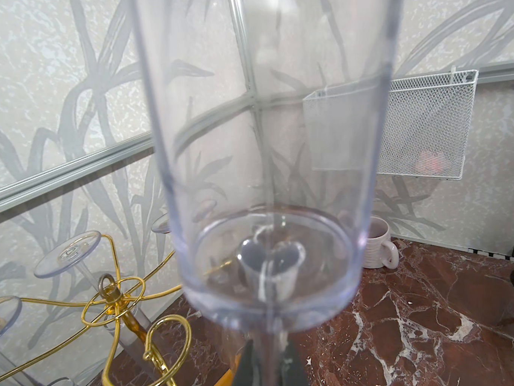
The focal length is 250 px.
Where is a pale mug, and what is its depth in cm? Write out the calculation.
Position in the image: (378, 243)
Opposite edges: (381, 267), (382, 219)
Apparent size = √((382 − 381)² + (267 − 219)²) = 48 px
Actual size ≈ 11.2 cm
Distance = focal length × actual size ÷ apparent size = 250 × 11.2 ÷ 48 = 58.3 cm
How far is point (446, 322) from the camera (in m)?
0.487
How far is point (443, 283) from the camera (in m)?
0.557
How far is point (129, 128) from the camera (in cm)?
58.6
